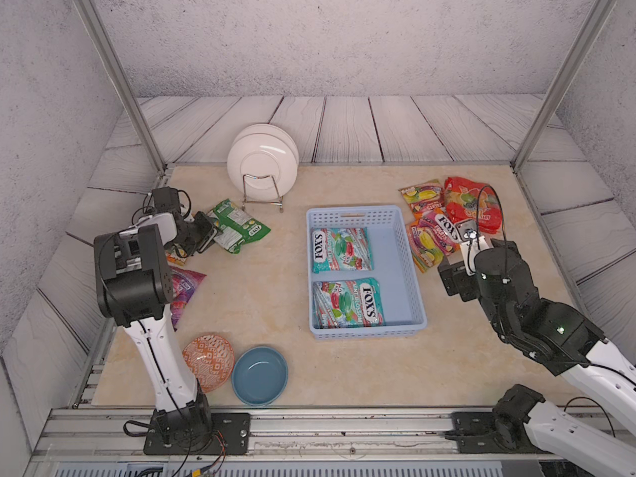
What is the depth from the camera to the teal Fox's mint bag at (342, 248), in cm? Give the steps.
Edges: (341, 226), (343, 270)
True size ≈ 12.3 cm
Apparent size = √((343 − 341)² + (270 − 226)²) = 44 px
Focal length ≈ 380 px
Distance = focal length × true size / apparent size = 380 × 12.3 / 44 = 106.2 cm
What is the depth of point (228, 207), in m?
1.103
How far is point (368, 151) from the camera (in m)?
1.228
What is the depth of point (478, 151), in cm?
124.1
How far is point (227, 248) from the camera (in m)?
1.005
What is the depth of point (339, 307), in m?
0.892
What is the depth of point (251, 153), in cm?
102.7
